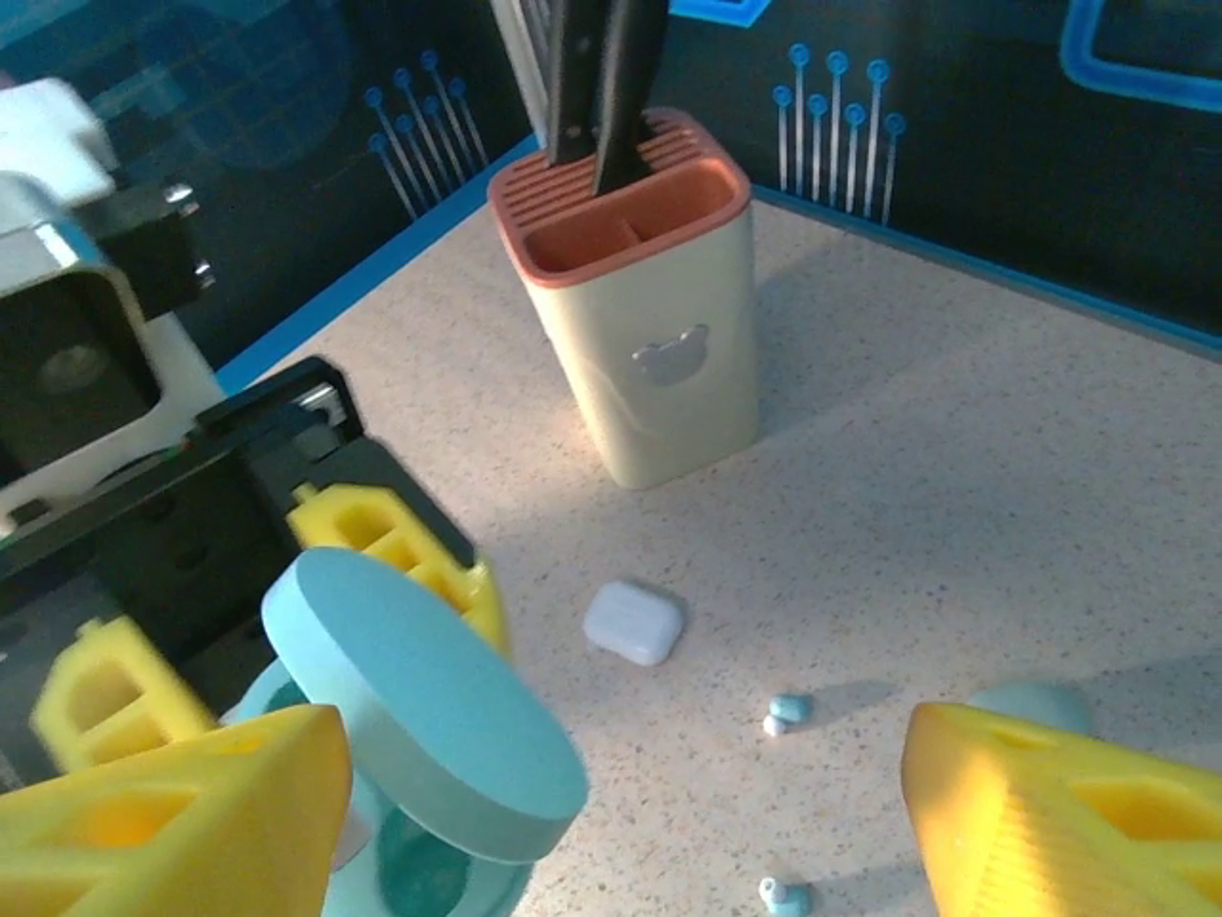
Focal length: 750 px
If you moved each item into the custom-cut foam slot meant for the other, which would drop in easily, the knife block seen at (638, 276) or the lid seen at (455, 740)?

the lid

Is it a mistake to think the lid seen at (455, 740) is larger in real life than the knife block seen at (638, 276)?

yes

